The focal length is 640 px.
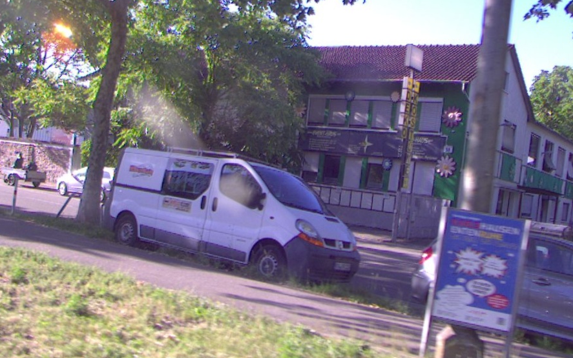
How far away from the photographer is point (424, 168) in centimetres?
2906

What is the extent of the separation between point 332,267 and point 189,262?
2445 mm

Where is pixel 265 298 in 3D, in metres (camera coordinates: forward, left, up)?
(7.92, 0.26, -1.44)

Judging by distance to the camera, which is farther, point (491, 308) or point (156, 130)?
point (156, 130)

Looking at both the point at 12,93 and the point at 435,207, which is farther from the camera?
the point at 12,93

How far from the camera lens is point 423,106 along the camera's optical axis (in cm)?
2924

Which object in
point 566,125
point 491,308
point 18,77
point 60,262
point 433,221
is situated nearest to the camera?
point 491,308

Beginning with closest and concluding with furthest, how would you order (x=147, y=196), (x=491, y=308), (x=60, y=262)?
1. (x=491, y=308)
2. (x=60, y=262)
3. (x=147, y=196)

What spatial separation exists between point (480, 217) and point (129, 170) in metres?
8.73

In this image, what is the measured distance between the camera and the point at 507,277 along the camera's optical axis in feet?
16.3

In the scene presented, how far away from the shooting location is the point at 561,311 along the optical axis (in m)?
7.63

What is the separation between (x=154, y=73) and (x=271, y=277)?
18.7 metres

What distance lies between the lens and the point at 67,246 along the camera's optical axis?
10.6 m

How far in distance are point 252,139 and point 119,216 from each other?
16441 millimetres

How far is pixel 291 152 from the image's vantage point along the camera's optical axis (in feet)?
102

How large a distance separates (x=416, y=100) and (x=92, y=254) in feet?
54.9

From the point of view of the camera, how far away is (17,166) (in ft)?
109

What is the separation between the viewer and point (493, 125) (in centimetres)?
505

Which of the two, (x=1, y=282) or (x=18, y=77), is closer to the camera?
(x=1, y=282)

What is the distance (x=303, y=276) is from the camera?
966 cm

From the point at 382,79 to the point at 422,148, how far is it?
3.71m

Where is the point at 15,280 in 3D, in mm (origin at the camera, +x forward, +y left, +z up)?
(6482, 2721, -981)

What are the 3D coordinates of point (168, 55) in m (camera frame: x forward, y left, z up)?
(30.24, 5.46, 5.52)
